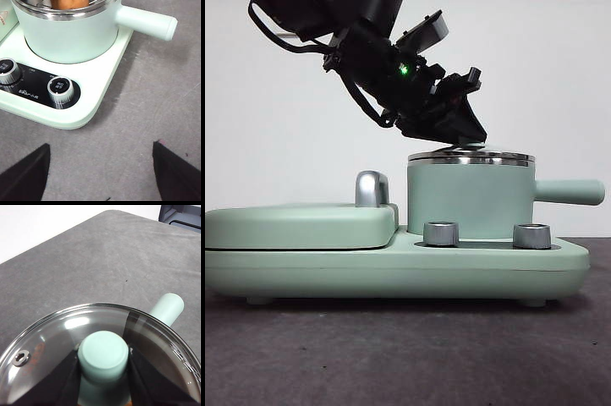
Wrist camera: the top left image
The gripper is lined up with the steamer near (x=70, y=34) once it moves 3.9 centimeters to the left and 3.3 centimeters up.
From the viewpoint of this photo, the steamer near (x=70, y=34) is 30.7 centimeters away.
